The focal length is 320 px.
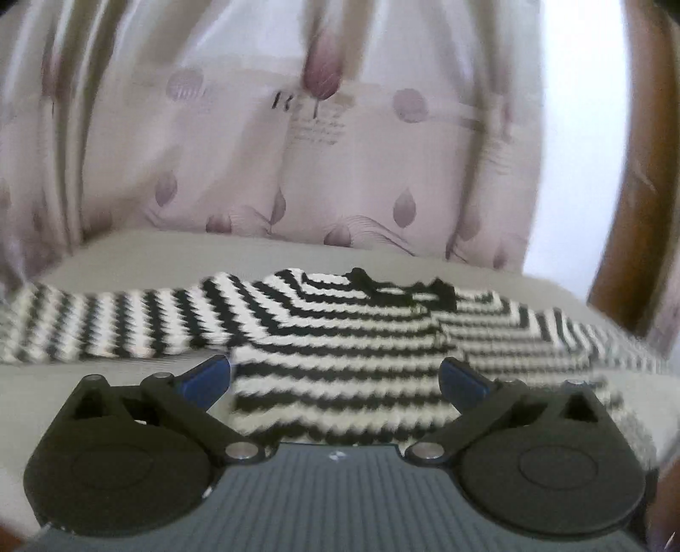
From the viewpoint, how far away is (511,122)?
600mm

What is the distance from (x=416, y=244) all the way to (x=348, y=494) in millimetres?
721

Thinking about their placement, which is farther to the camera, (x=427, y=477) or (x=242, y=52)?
(x=242, y=52)

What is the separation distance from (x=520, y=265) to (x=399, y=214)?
0.42 m

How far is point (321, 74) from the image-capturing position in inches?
19.55

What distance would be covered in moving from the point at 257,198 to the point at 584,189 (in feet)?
3.19

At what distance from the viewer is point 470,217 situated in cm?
69.9

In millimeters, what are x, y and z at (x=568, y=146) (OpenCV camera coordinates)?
(684, -391, 680)

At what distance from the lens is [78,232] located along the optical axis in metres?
0.50

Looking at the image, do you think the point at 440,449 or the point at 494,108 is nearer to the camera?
the point at 440,449

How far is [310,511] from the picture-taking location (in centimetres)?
4.4

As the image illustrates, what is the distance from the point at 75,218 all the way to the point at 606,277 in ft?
5.51

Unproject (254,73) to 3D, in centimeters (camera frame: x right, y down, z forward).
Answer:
(-15.4, -40.2, 51.1)

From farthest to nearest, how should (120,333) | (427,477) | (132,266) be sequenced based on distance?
(132,266) → (120,333) → (427,477)

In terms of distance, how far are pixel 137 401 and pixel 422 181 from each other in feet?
2.26

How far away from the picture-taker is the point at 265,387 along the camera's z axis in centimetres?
29.0

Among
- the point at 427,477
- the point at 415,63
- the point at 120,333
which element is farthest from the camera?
the point at 415,63

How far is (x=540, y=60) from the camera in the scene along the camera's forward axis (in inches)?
21.43

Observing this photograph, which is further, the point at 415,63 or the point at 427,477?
the point at 415,63

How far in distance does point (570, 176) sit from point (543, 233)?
207 millimetres

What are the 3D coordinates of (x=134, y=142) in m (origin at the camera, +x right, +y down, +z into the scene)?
(-0.393, -0.272, 0.492)

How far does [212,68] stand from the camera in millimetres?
486

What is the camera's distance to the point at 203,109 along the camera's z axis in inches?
20.55
